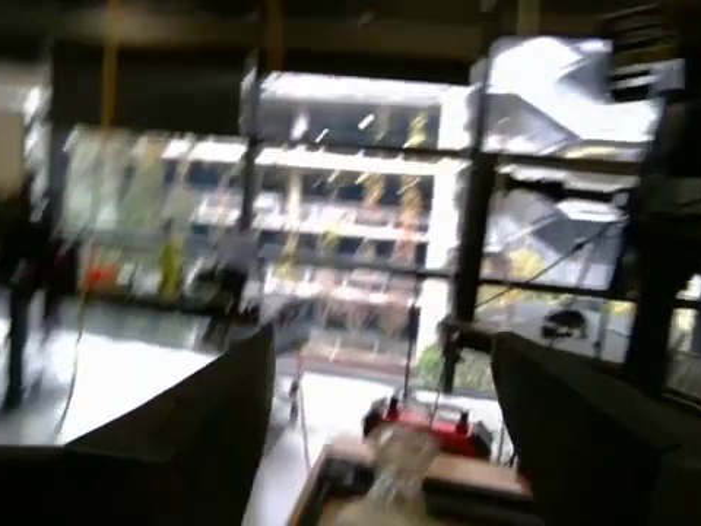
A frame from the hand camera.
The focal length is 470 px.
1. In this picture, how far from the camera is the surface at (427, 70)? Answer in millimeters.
Approximately 2611 millimeters.
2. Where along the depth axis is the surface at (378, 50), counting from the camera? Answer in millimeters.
That's 2602 millimeters.
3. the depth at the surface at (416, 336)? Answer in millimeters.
Its depth is about 2788 millimeters.
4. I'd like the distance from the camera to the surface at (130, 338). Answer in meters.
3.429 meters, roughly.
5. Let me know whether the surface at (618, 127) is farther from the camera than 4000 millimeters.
no
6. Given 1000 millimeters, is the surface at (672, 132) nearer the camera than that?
yes
